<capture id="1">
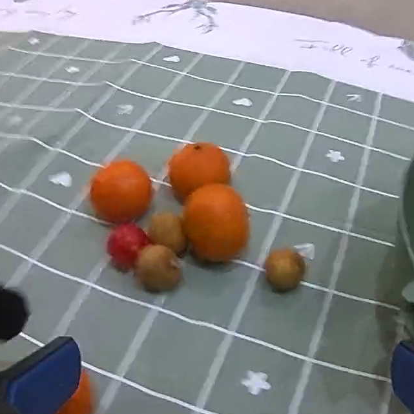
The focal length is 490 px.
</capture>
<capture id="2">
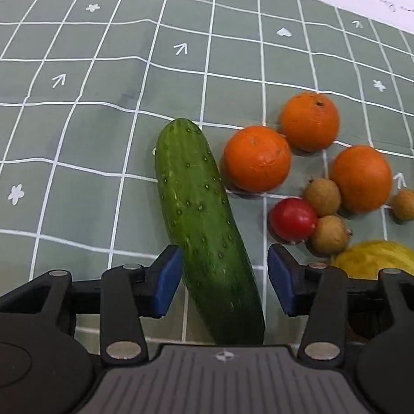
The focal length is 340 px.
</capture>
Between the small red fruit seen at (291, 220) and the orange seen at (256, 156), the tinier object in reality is the small red fruit.
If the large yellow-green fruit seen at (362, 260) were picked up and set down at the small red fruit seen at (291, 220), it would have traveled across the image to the left.
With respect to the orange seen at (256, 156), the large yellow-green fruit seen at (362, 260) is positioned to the right in the frame.
